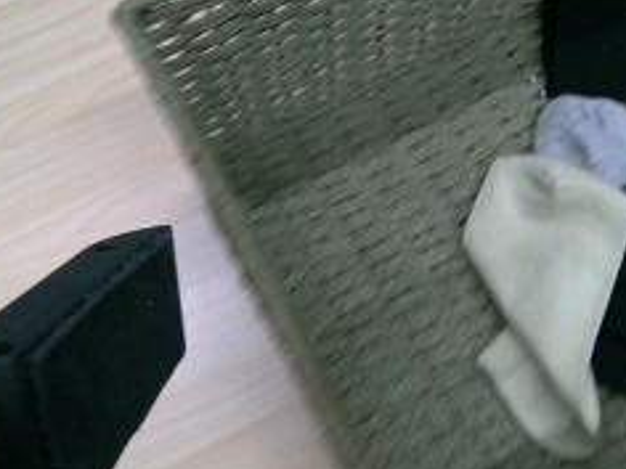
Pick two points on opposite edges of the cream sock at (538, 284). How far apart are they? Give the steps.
Physical size ~ 13.2 cm
Endpoints: (517, 423), (558, 161)
Apparent size = sqrt((558 - 517)**2 + (423 - 161)**2) = 265 px
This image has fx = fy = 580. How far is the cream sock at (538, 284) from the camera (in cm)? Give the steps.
Distance from the camera = focal length * physical size / apparent size = 580 * 13.2 / 265 = 28.9 cm
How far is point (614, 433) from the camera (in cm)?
27.8
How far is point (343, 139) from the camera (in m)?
0.32
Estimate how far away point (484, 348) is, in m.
0.29
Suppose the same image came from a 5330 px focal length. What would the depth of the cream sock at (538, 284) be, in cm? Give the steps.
Distance from the camera = focal length * physical size / apparent size = 5330 * 13.2 / 265 = 265.5 cm
